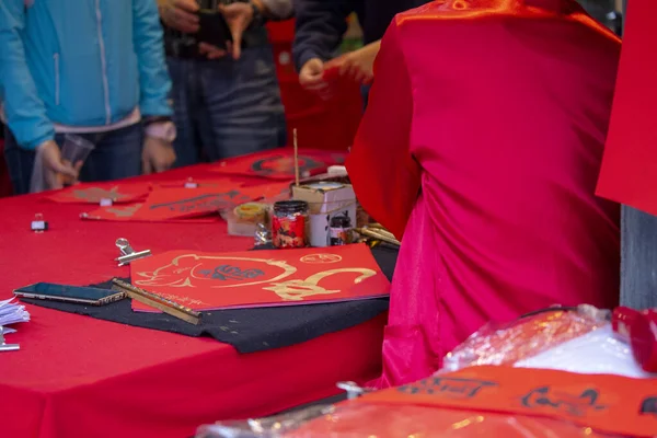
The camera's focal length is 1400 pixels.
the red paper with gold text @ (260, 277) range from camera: 1.98 metres
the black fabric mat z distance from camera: 1.80 metres
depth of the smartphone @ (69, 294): 1.87 metres
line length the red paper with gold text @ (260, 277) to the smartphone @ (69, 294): 0.27 metres
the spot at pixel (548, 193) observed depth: 1.74 metres
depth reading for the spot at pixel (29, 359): 1.65 metres
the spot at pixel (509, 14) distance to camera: 1.79 metres
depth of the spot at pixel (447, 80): 1.79 metres
